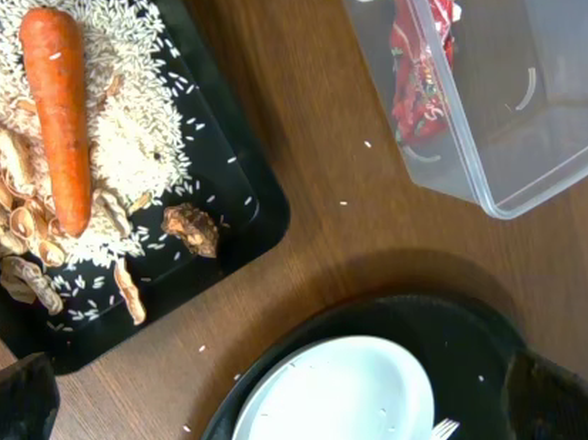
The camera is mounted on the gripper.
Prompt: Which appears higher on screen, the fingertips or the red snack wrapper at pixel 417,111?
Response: the red snack wrapper at pixel 417,111

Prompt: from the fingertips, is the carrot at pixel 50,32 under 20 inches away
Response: yes

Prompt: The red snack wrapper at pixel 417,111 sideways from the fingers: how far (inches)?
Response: 3.6 inches to the right

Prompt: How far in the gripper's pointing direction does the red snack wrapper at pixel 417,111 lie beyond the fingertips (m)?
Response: ~0.242 metres

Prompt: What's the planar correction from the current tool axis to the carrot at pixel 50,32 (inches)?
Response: 5.0 inches to the left / 2.0 inches up

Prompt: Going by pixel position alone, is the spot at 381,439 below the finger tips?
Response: yes

